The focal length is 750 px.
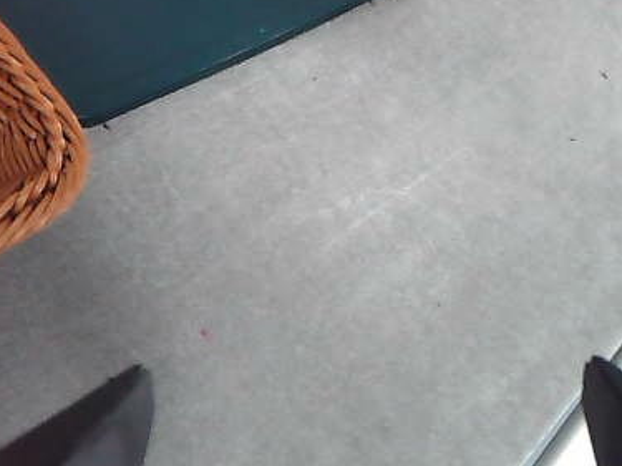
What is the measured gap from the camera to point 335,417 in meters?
0.350

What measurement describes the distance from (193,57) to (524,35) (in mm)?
241

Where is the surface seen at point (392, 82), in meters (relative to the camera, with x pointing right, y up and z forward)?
(0.049, 0.091, 0.446)

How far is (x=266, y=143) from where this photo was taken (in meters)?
0.396

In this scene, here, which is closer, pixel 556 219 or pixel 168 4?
pixel 168 4

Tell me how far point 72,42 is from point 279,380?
19.2 cm

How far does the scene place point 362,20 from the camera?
0.456 meters

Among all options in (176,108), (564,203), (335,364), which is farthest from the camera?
(564,203)

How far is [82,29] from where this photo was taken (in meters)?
0.380

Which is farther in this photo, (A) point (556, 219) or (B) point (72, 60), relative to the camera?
(A) point (556, 219)

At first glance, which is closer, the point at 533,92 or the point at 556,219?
the point at 556,219

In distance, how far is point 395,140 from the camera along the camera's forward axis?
1.405 feet

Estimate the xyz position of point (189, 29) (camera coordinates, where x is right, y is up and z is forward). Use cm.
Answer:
(-6.4, 10.9, 40.3)

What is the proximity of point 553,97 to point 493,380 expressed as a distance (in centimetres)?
21.0

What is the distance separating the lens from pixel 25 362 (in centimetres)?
31.4

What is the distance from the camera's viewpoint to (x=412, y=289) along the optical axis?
15.43 inches

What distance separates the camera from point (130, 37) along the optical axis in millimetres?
388

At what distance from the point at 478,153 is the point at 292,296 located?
0.516 ft

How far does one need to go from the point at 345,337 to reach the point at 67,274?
0.130 metres

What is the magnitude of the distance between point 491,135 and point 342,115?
101 mm

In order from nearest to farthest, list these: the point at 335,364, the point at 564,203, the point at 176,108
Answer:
the point at 335,364
the point at 176,108
the point at 564,203

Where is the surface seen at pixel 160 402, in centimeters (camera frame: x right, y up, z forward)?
(-6.3, -7.1, 32.6)

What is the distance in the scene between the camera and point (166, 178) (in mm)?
368
